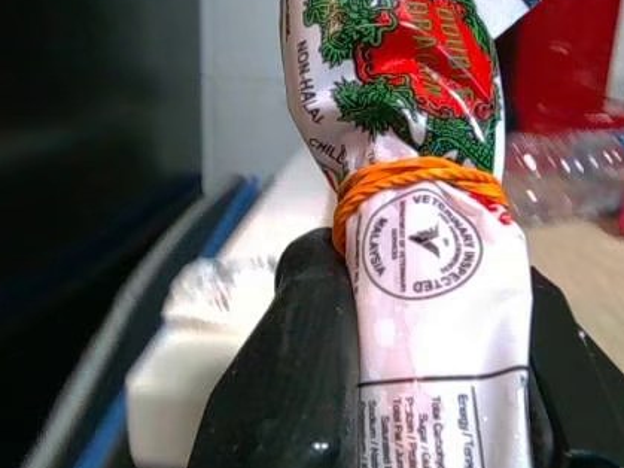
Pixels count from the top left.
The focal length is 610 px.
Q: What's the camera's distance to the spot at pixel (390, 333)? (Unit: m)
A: 0.072 meters
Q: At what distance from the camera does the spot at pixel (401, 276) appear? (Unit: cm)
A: 7.4 centimeters
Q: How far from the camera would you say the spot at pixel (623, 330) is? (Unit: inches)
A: 11.3 inches
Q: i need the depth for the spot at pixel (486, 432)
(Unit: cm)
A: 6.6 centimeters
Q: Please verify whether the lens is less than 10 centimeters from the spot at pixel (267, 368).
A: Yes
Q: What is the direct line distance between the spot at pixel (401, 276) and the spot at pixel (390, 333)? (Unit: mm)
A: 7 millimeters
